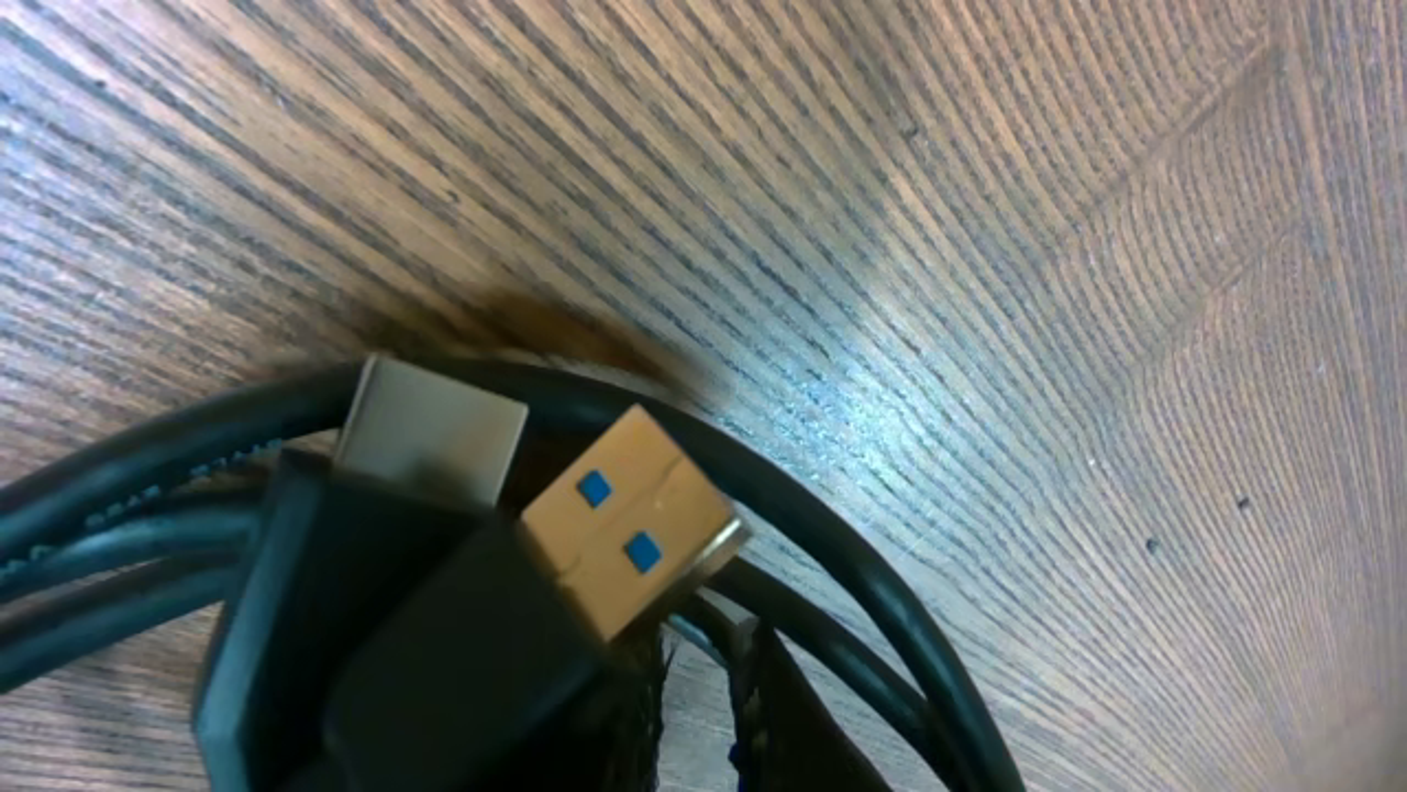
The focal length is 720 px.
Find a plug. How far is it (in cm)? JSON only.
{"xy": [632, 526], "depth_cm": 6.5}
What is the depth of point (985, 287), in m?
0.099
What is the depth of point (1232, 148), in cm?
10.4
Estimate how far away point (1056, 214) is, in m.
0.097
